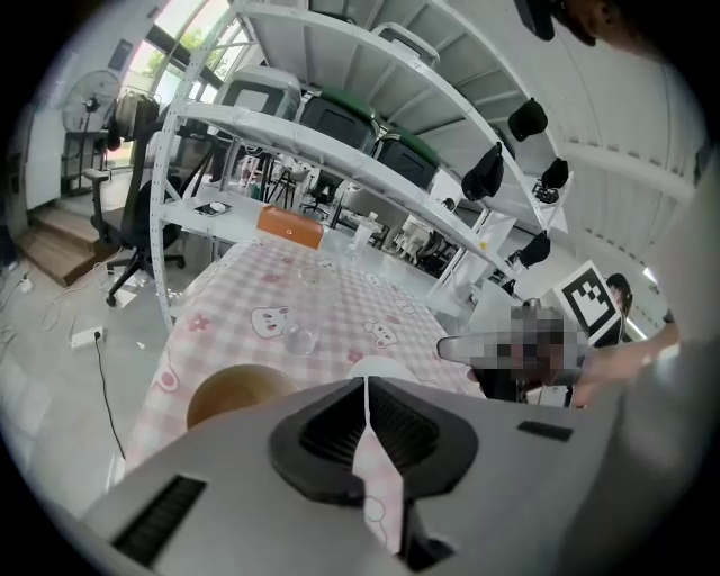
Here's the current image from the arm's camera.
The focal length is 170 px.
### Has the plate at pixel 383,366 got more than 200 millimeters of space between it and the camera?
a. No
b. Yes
b

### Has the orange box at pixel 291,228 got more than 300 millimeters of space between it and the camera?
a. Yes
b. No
a

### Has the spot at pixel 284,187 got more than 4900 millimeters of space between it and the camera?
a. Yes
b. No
b

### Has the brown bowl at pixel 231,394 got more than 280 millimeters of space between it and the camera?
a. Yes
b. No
b

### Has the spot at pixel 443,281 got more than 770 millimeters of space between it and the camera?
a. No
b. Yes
b

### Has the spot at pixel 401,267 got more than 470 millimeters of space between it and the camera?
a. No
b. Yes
b

